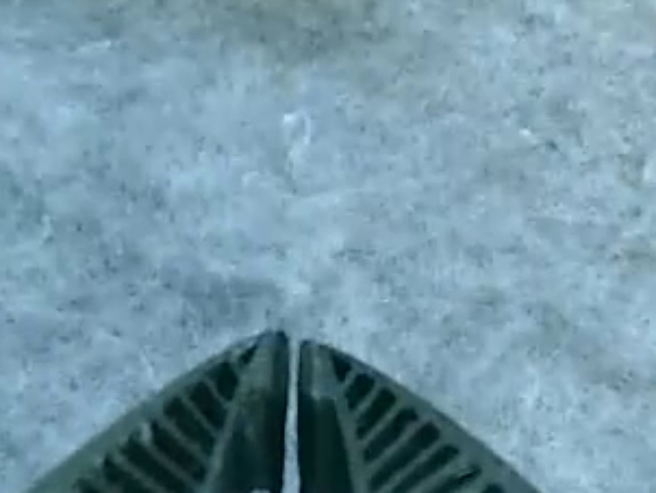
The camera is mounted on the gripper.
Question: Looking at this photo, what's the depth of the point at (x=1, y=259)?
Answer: Roughly 18.6 cm

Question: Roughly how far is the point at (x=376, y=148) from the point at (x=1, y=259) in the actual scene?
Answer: Roughly 7.6 cm

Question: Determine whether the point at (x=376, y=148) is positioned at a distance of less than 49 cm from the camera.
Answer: Yes

